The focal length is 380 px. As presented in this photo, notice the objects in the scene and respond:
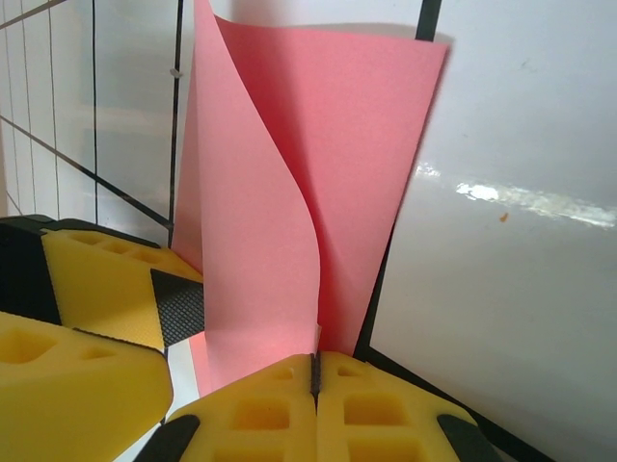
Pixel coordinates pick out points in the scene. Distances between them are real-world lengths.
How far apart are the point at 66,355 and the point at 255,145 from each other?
0.064 m

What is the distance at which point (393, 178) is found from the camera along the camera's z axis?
0.076 m

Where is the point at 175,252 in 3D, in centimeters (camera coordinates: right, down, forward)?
(-5.3, 0.7, 15.2)

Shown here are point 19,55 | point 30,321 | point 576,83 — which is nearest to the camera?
point 576,83

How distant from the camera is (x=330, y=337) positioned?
0.094 meters

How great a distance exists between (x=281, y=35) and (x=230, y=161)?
0.035m

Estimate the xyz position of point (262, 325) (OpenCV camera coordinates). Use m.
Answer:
(-0.013, 0.026, 0.109)

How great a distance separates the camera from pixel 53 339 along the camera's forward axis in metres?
0.081

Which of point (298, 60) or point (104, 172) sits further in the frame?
point (104, 172)

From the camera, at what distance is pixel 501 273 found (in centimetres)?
6.4

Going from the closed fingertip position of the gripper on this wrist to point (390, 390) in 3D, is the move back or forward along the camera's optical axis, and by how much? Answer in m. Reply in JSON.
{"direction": "back", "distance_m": 0.023}

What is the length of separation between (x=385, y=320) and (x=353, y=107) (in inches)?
1.83

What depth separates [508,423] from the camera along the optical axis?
0.065m

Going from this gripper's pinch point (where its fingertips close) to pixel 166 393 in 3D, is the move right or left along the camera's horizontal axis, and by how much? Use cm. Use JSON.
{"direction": "left", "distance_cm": 3.5}

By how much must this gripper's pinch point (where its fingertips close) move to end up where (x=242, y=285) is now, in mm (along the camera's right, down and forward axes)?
(-21, -20, 20)

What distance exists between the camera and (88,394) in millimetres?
76

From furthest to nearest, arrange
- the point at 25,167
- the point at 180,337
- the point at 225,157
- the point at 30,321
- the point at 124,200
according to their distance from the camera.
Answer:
the point at 25,167 → the point at 124,200 → the point at 180,337 → the point at 225,157 → the point at 30,321

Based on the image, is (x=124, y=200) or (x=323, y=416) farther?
(x=124, y=200)

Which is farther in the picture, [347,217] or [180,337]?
[180,337]

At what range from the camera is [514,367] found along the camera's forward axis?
6.4 cm

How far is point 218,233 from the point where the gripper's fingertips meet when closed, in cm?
5.2

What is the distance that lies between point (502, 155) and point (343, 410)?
0.166ft

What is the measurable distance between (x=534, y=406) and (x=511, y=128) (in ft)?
0.149

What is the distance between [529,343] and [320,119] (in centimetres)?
6.1

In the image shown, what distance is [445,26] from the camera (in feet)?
0.217

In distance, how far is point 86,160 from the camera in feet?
0.761

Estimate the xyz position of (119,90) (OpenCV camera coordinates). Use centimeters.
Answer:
(-9.1, -6.9, 18.1)
